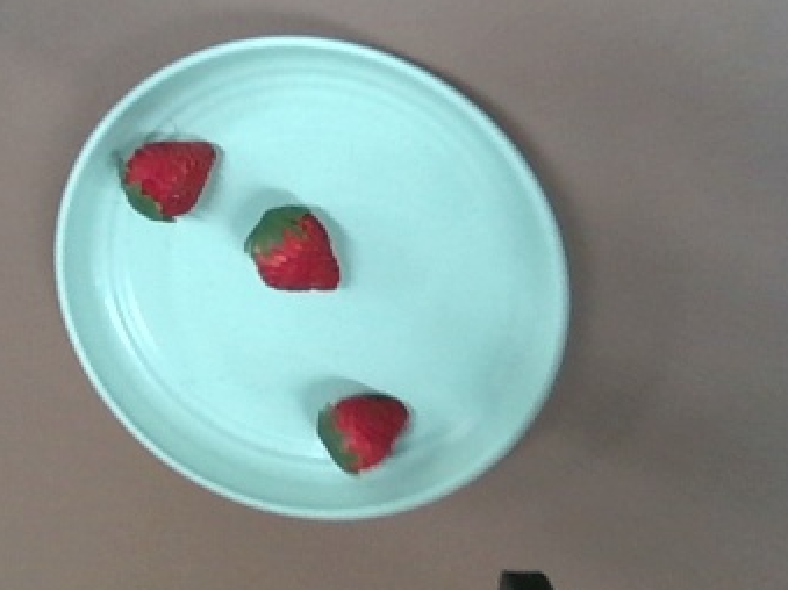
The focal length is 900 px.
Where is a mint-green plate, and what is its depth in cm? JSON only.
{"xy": [219, 365], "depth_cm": 39.1}
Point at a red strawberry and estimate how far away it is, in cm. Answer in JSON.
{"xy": [291, 249], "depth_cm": 33.2}
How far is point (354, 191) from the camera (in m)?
0.347
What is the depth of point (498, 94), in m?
0.325
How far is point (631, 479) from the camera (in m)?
0.372
